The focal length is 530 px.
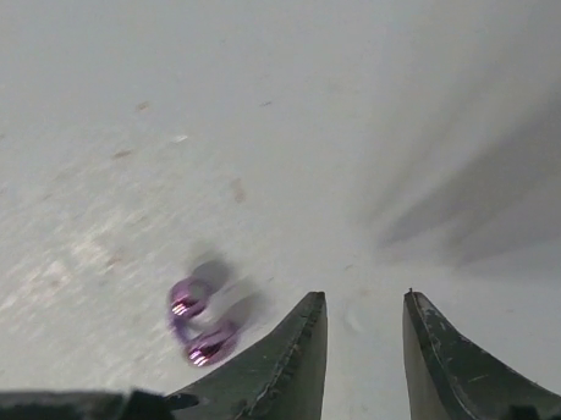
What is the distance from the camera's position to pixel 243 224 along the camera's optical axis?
6.56 inches

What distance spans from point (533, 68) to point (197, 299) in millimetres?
127

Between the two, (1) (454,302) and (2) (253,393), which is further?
(1) (454,302)

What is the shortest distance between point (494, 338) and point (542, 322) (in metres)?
0.015

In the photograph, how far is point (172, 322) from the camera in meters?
0.192

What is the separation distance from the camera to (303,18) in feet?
0.450

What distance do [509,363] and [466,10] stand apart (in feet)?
0.349

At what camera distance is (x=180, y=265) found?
7.11 inches

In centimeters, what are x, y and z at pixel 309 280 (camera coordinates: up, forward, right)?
(-2.2, 16.7, 1.0)

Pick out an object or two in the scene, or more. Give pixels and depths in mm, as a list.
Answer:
- table (27, 130): 178 mm

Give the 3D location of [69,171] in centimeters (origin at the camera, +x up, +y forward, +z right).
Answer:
(1.2, 17.9, -6.6)

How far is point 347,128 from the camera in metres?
0.144

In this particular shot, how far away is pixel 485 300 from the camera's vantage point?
5.93 inches

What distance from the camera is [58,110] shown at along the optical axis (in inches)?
6.74

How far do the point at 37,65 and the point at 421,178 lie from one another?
0.380 ft

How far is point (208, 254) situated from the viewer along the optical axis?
0.575 feet

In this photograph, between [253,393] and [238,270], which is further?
[238,270]
